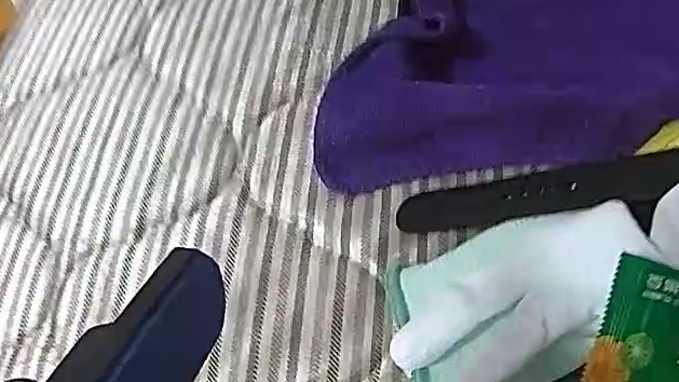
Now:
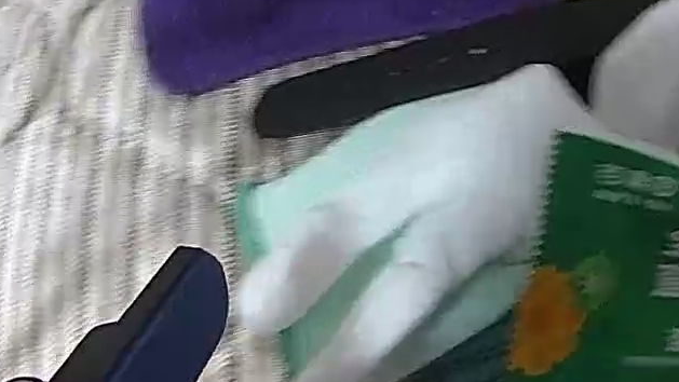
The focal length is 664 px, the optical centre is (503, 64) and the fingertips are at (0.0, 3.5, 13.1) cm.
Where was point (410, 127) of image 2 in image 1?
[518, 236]
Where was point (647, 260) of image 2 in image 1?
[675, 340]
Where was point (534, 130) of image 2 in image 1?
[605, 247]
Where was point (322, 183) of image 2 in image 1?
[452, 270]
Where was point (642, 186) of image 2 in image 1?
[675, 290]
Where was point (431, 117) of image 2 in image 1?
[533, 230]
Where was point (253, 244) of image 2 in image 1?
[399, 310]
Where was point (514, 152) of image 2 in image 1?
[590, 260]
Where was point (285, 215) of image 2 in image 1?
[423, 290]
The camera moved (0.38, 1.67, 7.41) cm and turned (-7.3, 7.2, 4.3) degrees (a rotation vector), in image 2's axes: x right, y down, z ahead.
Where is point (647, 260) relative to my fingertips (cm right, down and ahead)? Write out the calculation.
Match in image 1: (675, 340)
Lens distortion: too large to triangulate
Estimated depth ~ 13.8 cm
Right of the camera ~ 3.1 cm
Down from the camera ~ 4.3 cm
From the fingertips = (right, down, depth) - fingertips = (3.1, 4.3, 13.8) - (0.0, 3.5, 13.1) = (3.1, 0.8, 0.7) cm
Between the fingers? maybe
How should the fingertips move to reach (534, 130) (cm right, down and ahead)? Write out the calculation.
Match in image 1: (605, 247)
Lens distortion: too large to triangulate
Estimated depth ~ 15.6 cm
Right of the camera = (x - centre x) * depth / focal length = (534 - 503) * 15.6 / 664 = 0.7 cm
Down from the camera = (y - centre y) * depth / focal length = (130 - 64) * 15.6 / 664 = 1.6 cm
From the fingertips = (right, down, depth) - fingertips = (0.7, 1.6, 15.6) - (0.0, 3.5, 13.1) = (0.7, -1.9, 2.5) cm
Between the fingers? no
